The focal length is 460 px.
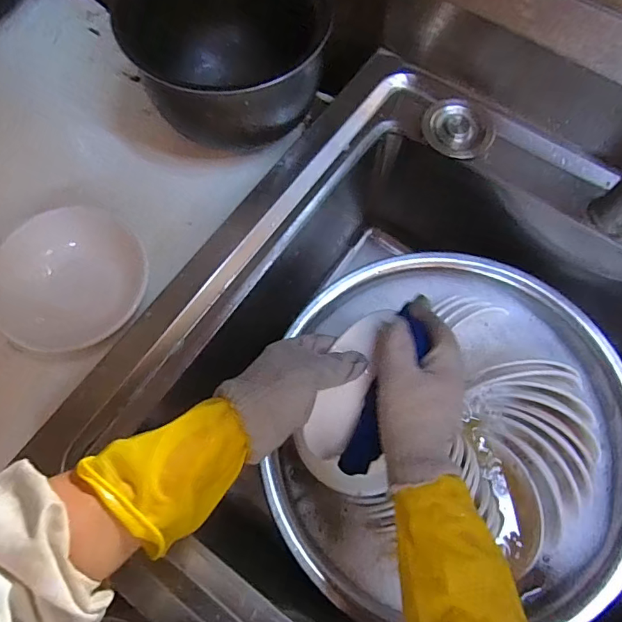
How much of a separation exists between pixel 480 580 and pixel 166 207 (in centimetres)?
50.0

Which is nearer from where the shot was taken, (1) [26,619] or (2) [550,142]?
(1) [26,619]

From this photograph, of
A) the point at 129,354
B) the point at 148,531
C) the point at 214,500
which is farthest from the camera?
the point at 129,354

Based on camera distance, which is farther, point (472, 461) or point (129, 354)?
point (472, 461)

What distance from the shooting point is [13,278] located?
1.701ft

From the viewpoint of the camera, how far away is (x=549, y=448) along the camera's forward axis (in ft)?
1.835

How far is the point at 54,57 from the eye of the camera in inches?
25.88

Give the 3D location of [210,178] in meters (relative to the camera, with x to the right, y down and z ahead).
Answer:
(-0.132, -0.175, 0.603)

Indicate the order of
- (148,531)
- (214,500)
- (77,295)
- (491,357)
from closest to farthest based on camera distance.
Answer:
(148,531) < (214,500) < (77,295) < (491,357)

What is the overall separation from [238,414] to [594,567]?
46.0 cm

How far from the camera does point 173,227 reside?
1.782 ft

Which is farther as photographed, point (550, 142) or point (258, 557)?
point (258, 557)

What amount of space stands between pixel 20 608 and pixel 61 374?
0.290m

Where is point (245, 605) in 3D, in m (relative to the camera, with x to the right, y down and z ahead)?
(-0.058, 0.259, 0.403)

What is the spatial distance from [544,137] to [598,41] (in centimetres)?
10.9

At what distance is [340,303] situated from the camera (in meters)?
0.613

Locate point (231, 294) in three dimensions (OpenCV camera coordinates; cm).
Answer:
(-8.7, -1.9, 49.9)

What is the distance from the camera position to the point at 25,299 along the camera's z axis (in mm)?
519

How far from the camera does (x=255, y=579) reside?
621 millimetres

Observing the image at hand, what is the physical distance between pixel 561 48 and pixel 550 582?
58.6cm

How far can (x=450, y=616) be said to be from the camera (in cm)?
29.5

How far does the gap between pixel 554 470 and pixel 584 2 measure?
506 millimetres

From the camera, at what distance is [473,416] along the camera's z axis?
0.585 meters
